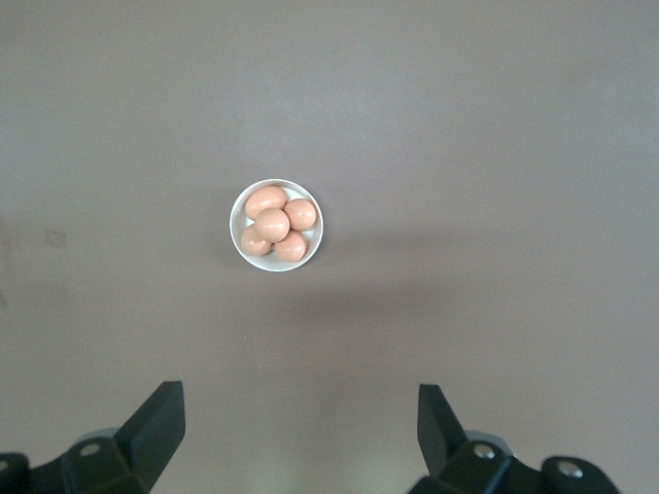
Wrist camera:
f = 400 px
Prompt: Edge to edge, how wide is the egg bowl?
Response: 12.1 centimeters

